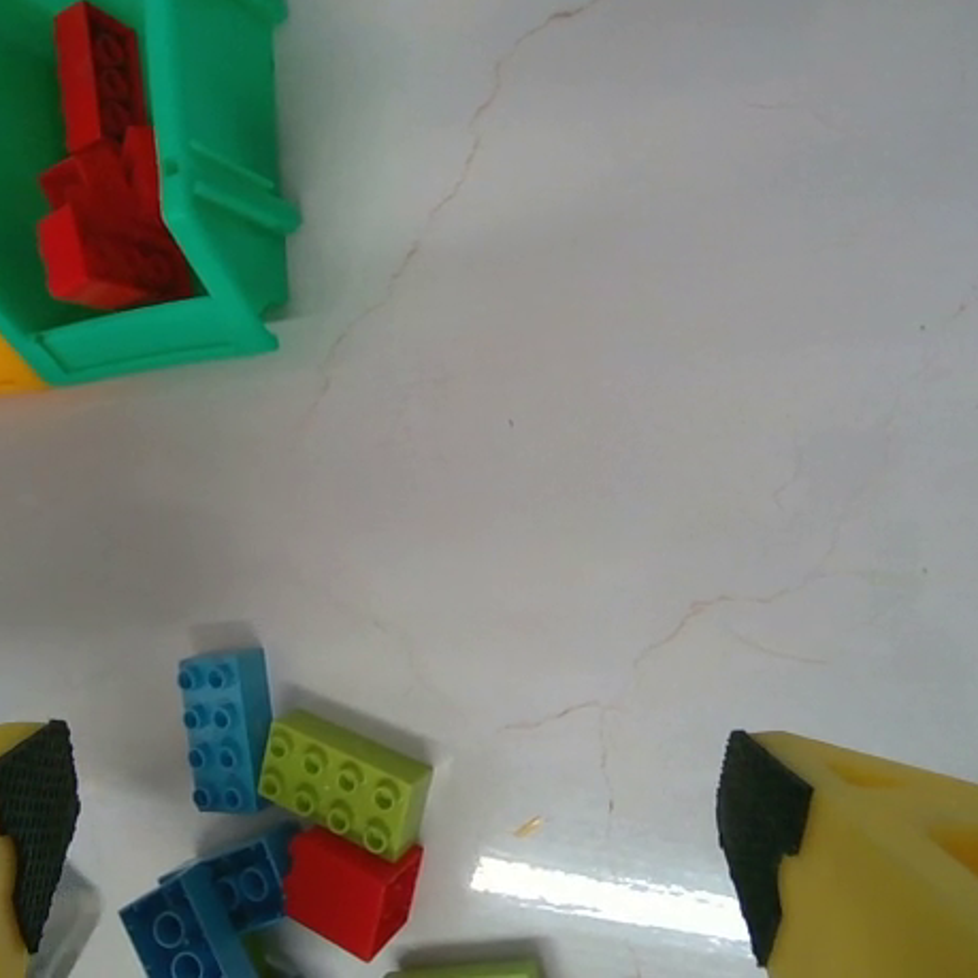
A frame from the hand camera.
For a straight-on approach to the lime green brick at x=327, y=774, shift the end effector 0.025 m left and 0.176 m down.
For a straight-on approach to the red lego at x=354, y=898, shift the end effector 0.014 m left and 0.201 m down.
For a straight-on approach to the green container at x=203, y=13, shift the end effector 0.070 m left and 0.083 m up.
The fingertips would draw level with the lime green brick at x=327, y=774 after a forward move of 0.163 m.
